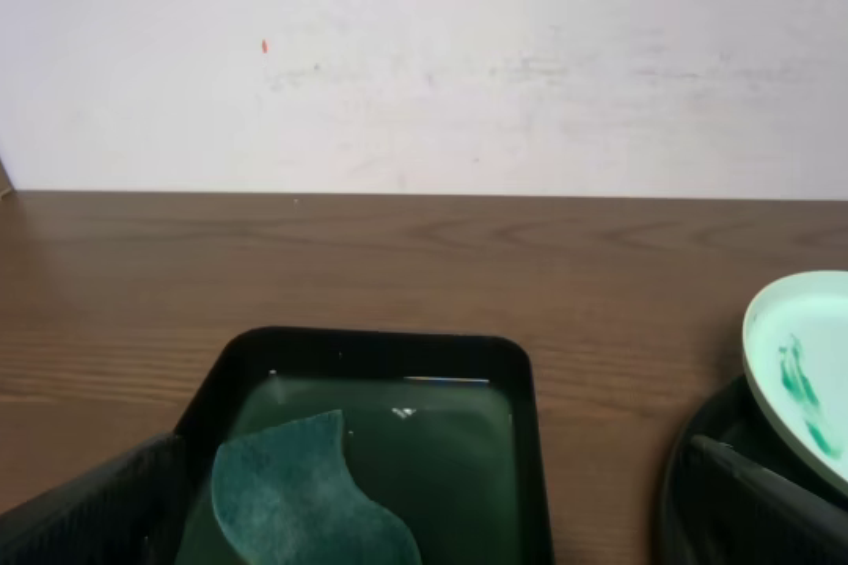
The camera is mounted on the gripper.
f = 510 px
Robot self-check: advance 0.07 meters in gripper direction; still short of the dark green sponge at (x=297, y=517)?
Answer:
Yes.
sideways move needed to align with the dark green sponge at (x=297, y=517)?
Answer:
Left 0.068 meters.
